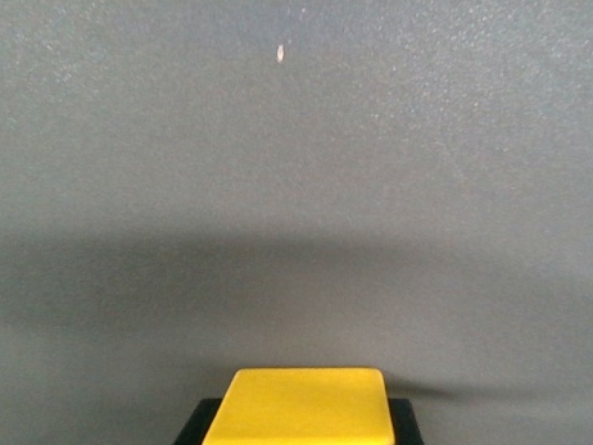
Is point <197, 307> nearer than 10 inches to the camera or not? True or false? true
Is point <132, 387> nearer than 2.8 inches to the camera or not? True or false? false
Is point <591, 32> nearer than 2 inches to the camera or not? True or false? false
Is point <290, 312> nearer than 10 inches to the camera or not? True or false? true
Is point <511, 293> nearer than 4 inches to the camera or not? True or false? false
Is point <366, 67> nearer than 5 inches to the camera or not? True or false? false
